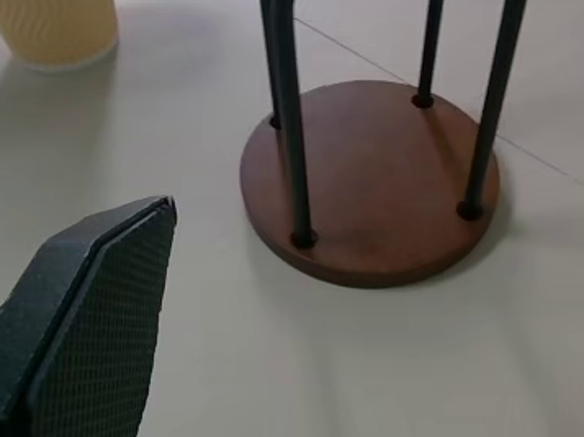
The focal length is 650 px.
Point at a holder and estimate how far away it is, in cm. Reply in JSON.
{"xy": [391, 148], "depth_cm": 27.5}
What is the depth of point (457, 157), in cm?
27.1
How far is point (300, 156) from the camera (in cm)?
20.3
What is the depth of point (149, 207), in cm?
9.3
